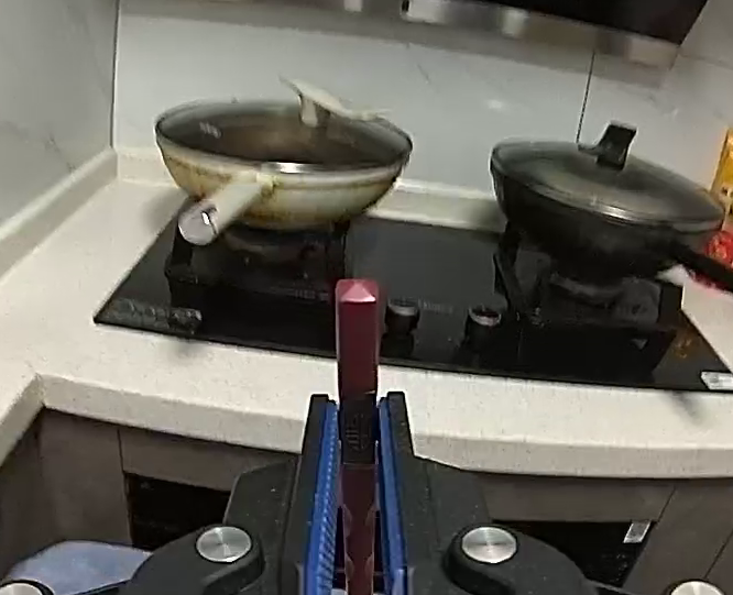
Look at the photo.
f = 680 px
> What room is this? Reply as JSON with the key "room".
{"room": "kitchen"}
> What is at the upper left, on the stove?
A beige wok with a glass lid
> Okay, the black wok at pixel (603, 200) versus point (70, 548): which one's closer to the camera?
point (70, 548)
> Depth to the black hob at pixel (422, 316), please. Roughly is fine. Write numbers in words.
eighty-one centimetres
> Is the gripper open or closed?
Closed on a dark red object
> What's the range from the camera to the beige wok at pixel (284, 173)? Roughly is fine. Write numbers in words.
seventy centimetres
